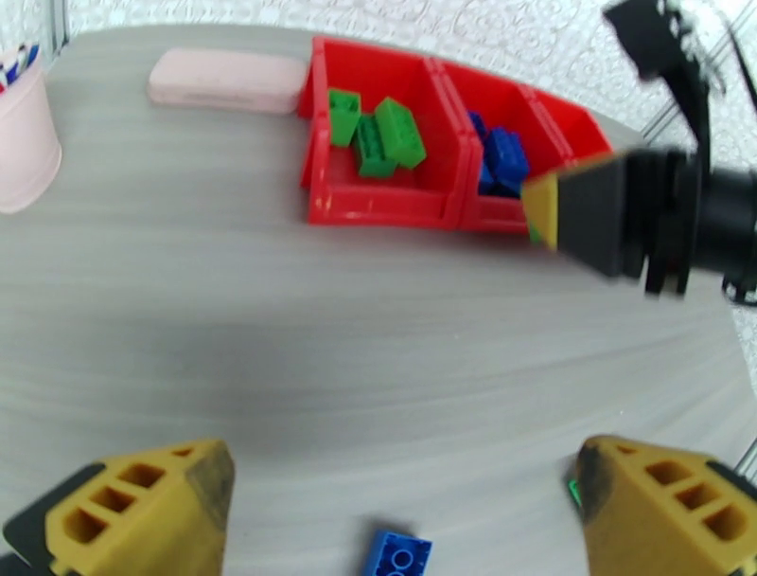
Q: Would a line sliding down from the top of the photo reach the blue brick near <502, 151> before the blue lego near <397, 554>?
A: Yes.
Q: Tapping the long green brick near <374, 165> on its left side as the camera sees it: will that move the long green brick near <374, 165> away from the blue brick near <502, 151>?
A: No.
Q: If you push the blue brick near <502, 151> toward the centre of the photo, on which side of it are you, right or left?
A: Right.
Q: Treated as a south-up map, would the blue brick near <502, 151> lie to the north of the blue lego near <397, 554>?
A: No.
